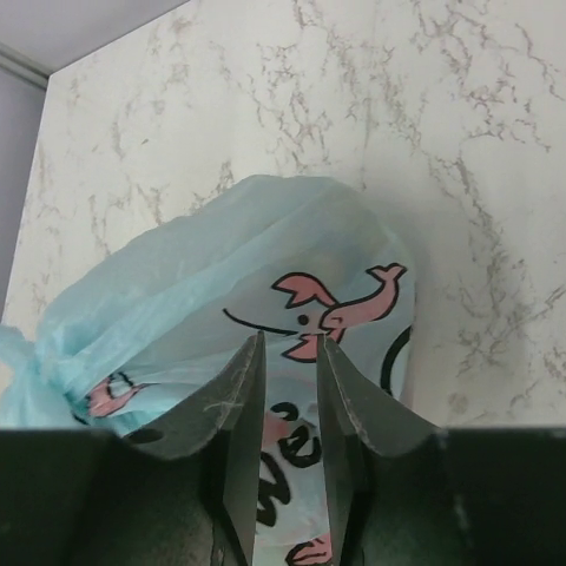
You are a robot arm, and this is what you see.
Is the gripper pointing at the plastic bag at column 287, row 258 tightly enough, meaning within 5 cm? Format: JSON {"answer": true}
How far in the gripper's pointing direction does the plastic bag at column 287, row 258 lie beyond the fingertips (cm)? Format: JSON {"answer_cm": 6.9}
